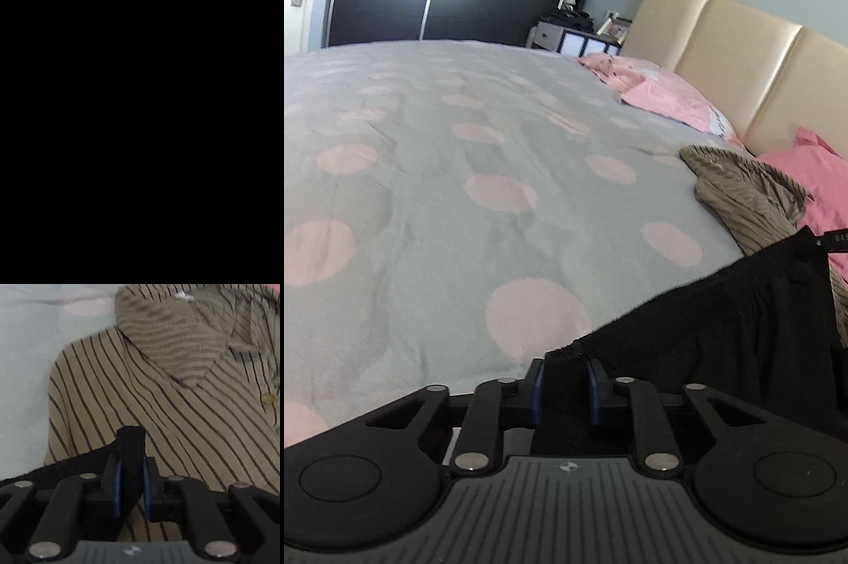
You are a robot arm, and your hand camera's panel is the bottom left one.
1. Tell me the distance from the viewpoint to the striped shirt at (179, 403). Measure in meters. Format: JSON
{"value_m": 0.254}
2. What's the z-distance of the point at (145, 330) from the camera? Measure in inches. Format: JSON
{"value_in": 12.7}
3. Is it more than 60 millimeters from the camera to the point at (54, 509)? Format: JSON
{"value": true}
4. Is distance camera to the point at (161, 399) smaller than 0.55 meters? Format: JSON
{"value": true}
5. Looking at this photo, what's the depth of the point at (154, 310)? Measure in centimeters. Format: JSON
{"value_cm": 33.4}
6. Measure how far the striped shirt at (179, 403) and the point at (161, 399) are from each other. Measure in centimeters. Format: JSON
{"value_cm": 1.5}
